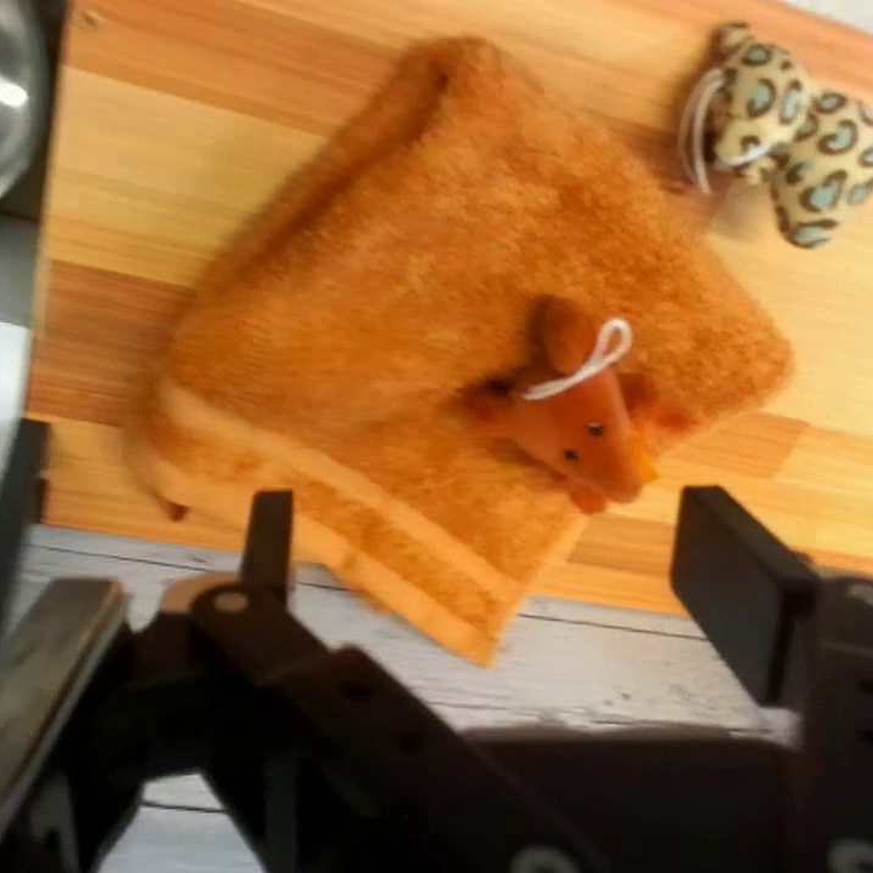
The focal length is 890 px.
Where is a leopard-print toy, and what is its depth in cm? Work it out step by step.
Position in the image: (828, 153)
Opposite edges: (692, 87), (869, 198)
Apparent size = sqrt((869 - 692)^2 + (198 - 87)^2) = 209 px
Actual size ≈ 6.6 cm
Depth = focal length * actual size / apparent size = 890 * 6.6 / 209 = 28.1 cm
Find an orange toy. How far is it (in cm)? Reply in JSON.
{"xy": [587, 423], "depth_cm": 31.7}
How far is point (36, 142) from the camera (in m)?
0.316
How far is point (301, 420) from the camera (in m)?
0.315
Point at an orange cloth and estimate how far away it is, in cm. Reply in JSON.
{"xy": [422, 266], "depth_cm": 29.4}
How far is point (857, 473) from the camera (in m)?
0.398
